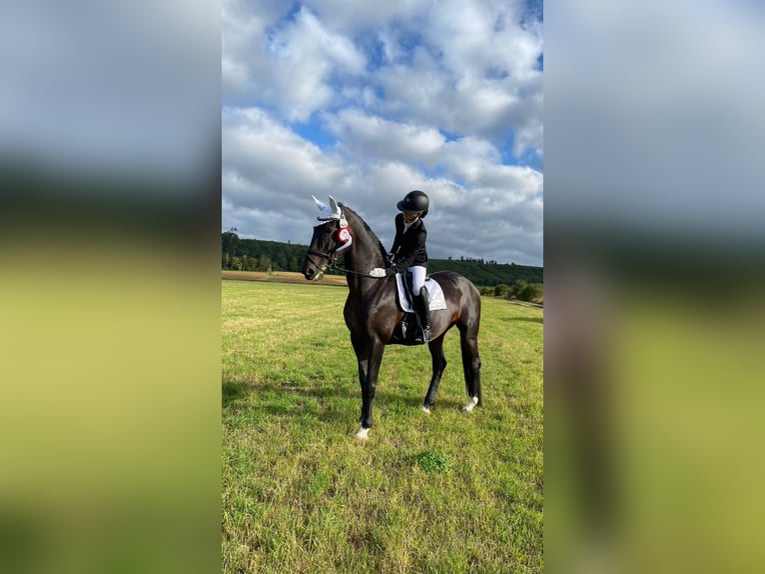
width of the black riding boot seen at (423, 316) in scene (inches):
4
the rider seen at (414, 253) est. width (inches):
13
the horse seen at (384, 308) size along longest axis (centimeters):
221
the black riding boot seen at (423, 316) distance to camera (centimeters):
381
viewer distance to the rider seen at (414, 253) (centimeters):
374
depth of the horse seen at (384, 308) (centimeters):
369
